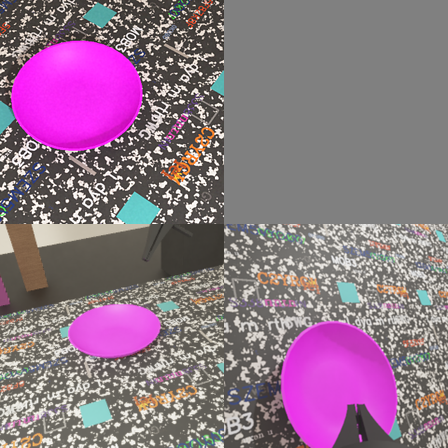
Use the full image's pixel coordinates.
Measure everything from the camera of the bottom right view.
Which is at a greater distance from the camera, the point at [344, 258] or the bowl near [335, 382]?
the point at [344, 258]
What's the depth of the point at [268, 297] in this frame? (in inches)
roughly 12.6 in
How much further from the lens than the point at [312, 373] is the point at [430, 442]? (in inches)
roughly 3.1 in
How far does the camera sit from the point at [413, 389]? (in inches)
roughly 16.3 in
